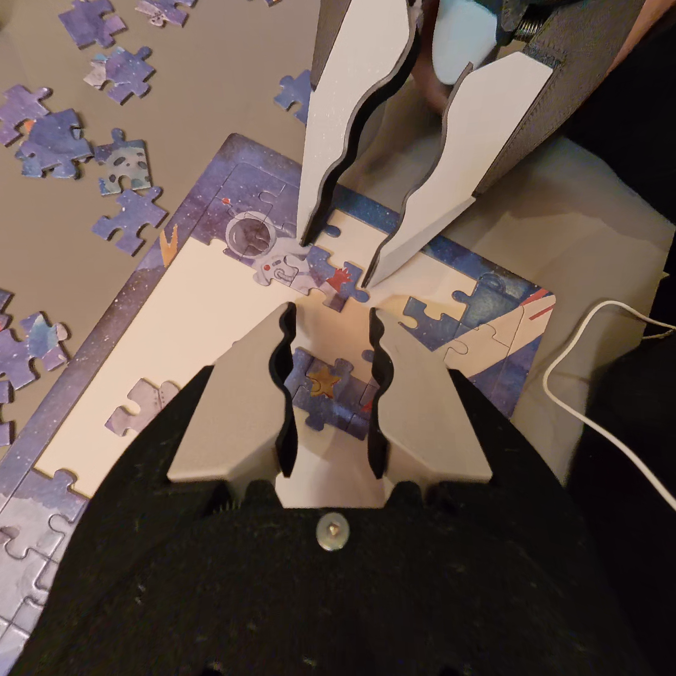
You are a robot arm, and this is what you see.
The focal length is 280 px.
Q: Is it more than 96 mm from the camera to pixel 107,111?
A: Yep
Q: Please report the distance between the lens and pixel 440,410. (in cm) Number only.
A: 7.9
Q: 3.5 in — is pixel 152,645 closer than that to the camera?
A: Yep
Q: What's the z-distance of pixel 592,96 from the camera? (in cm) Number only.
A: 16.2
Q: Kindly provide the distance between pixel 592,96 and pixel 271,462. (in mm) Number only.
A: 252
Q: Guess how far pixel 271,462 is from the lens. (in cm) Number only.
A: 6.8
